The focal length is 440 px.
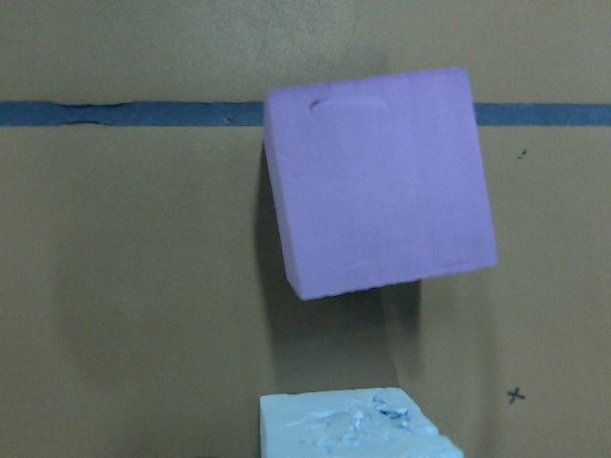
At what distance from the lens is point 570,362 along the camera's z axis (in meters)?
0.197

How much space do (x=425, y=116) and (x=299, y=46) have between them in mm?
80

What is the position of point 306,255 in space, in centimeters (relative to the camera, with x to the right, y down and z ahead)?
(0.0, 0.8, 12.5)

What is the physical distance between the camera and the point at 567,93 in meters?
0.198

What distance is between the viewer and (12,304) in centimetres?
16.9

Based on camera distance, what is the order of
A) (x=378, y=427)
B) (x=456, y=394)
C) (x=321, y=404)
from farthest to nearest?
(x=456, y=394), (x=321, y=404), (x=378, y=427)

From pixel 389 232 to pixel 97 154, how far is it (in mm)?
120

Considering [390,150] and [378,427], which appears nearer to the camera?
[390,150]

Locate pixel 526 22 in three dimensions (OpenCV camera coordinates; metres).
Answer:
(0.098, -0.091, 0.196)

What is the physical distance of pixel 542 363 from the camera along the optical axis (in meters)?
0.195

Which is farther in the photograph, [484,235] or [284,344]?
[284,344]

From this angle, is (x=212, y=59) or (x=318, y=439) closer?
(x=318, y=439)

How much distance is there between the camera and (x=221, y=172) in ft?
0.587

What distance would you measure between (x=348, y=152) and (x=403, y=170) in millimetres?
17

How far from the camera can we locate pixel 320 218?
0.410 ft

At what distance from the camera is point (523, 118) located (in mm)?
195

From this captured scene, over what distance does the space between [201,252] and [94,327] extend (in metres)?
0.051

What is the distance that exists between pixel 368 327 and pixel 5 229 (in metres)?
0.149

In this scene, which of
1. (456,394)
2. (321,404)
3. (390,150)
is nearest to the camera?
(390,150)

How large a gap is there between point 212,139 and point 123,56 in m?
0.047

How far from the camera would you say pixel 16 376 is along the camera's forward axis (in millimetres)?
169

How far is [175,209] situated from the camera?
6.95 inches

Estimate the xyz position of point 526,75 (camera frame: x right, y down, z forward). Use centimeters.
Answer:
(9.8, -6.7, 19.6)
